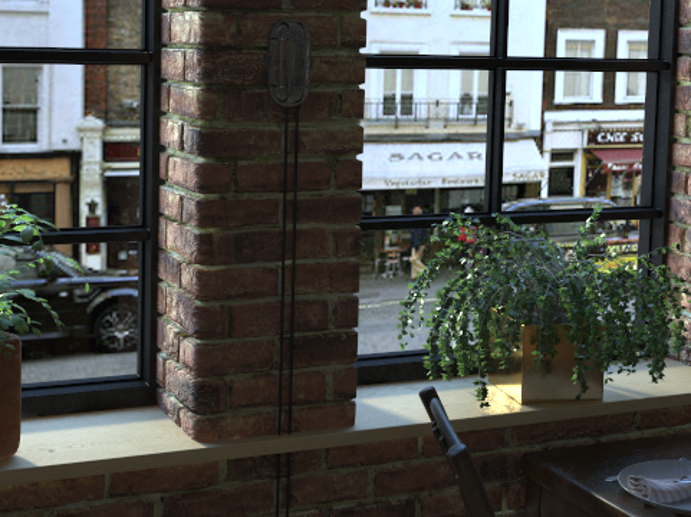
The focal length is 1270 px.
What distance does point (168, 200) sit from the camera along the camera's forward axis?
93.1 inches

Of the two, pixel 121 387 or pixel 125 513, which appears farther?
pixel 121 387

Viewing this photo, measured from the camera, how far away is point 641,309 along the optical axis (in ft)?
8.42

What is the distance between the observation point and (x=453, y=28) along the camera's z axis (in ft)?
8.78

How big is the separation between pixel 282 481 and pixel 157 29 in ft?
2.87

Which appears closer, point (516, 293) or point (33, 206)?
point (33, 206)

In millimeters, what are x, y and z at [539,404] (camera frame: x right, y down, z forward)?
(390, 290, 2574)

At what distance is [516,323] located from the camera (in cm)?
249

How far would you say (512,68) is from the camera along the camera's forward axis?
2.71 m

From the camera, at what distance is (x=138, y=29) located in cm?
240

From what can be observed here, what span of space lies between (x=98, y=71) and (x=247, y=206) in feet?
1.38

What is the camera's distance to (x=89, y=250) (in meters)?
2.43

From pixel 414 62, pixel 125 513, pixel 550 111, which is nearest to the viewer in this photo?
pixel 125 513

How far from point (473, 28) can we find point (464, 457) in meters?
1.06

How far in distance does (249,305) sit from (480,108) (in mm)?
769

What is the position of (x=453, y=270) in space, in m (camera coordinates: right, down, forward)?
(0.24, 0.03, 2.77)

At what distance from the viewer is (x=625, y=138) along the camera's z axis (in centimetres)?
291

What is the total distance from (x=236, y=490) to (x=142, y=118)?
2.37 feet

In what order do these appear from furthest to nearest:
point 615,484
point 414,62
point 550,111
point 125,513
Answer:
point 550,111, point 414,62, point 615,484, point 125,513

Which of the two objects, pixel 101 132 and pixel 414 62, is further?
pixel 414 62

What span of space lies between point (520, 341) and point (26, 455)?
0.98m

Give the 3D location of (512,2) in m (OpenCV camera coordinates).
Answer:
(0.36, -0.56, 2.72)

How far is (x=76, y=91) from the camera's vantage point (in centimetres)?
237
